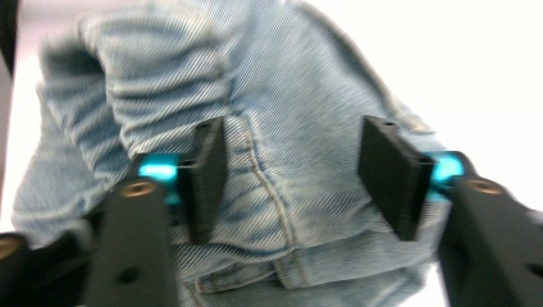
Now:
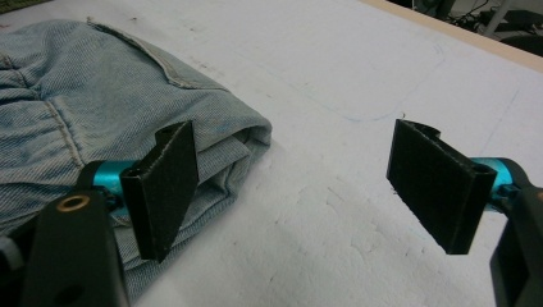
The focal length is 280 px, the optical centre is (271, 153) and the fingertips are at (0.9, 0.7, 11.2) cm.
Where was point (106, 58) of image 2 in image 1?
[308, 59]
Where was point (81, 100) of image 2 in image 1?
[272, 117]
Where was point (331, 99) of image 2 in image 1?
out of view
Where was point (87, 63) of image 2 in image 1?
[284, 61]
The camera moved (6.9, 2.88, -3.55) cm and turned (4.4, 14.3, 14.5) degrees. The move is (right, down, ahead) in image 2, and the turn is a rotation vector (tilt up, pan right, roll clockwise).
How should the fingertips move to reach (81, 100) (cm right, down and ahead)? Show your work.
In image 1: (272, 117)
Lens distortion: small
Corrected for the turn = (272, 117) rotated by (-4.4, -14.3, -14.5) degrees = (195, 148)
Disparity in x = 195 - 81 = 114 px
Pixels from centre = 195 - 271 = -76 px
Depth = (focal length * move right - pixels from centre * move ahead) / disparity = (280 * 6.9 - (-76) * (-3.55)) / 114 = (1932 - 269.8) / 114 = 1662.2 / 114 = 14.6 cm
Right of the camera = (x - centre x) * depth / focal length = (81 - 271) * 14.6 / 280 = -9.9 cm
Down from the camera = (y - centre y) * depth / focal length = (100 - 153) * 14.6 / 280 = -2.8 cm
From the fingertips = (right, down, depth) - fingertips = (-9.9, -2.8, 14.6) - (0.9, 0.7, 11.2) = (-10.8, -3.5, 3.4) cm
Is that point where the fingertips would close? no
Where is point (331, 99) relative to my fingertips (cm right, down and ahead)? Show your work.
In image 1: out of view, so can't triangulate
Estimated depth: about 24.6 cm
Right of the camera = (x - centre x) * depth / focal length = (331 - 271) * 24.6 / 280 = 5.3 cm
Down from the camera = (y - centre y) * depth / focal length = (99 - 153) * 24.6 / 280 = -4.7 cm
From the fingertips = (right, down, depth) - fingertips = (5.3, -4.7, 24.6) - (0.9, 0.7, 11.2) = (4.4, -5.4, 13.4) cm
Is that point where the fingertips would close? no
